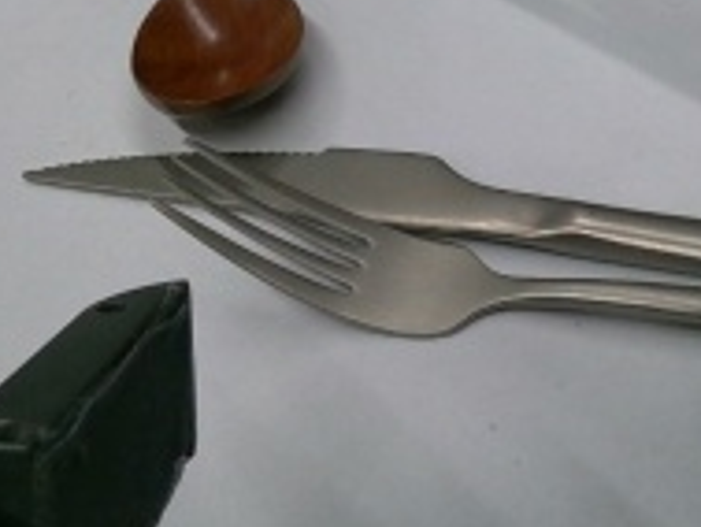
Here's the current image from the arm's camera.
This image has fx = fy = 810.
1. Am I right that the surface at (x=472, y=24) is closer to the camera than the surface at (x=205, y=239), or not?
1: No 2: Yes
1
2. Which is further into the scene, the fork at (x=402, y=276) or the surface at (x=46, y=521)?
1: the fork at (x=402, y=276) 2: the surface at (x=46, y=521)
1
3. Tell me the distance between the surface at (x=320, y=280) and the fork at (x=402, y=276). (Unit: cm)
1.6 cm
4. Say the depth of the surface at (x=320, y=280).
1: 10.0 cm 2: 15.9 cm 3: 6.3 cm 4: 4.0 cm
2
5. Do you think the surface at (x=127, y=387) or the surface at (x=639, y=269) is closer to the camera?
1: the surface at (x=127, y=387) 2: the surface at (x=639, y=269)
1
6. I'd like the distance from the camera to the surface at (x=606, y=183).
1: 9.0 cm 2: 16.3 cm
2
